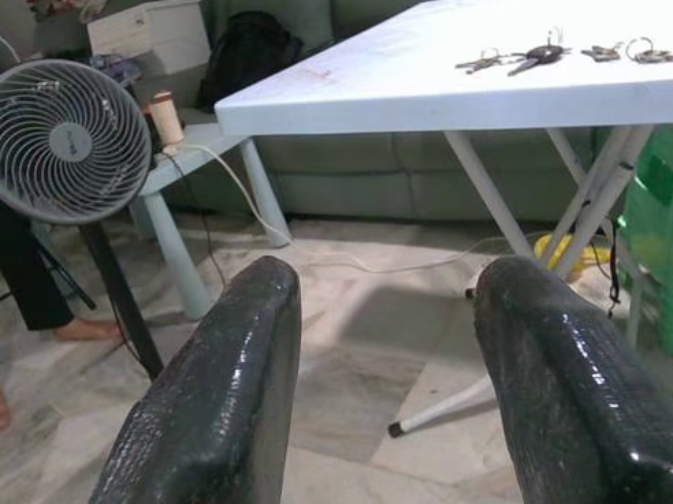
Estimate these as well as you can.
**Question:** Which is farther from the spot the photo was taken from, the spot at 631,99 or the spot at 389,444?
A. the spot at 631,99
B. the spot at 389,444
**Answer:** B. the spot at 389,444

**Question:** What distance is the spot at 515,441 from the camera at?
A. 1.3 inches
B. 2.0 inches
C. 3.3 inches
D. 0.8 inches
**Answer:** C. 3.3 inches

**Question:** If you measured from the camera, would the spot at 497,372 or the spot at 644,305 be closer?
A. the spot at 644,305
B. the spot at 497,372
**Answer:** B. the spot at 497,372

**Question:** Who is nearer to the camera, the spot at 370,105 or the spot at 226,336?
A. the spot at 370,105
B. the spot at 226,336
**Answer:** B. the spot at 226,336

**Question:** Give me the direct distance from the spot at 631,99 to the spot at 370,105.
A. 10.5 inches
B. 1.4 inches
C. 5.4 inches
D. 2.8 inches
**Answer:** A. 10.5 inches

